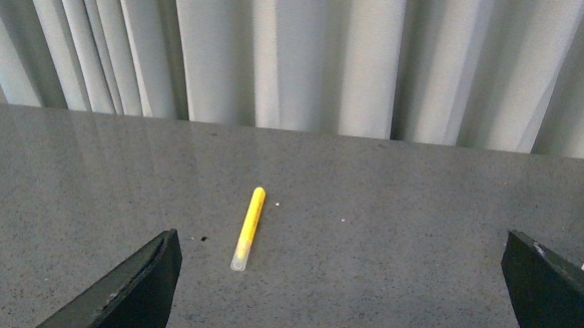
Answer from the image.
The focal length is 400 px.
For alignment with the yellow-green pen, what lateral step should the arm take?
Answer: Close to 7.4 centimeters left.
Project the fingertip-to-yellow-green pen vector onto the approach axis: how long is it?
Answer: 23.8 centimeters.
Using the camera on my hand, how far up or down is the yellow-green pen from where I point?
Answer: Just 22.8 centimeters down.
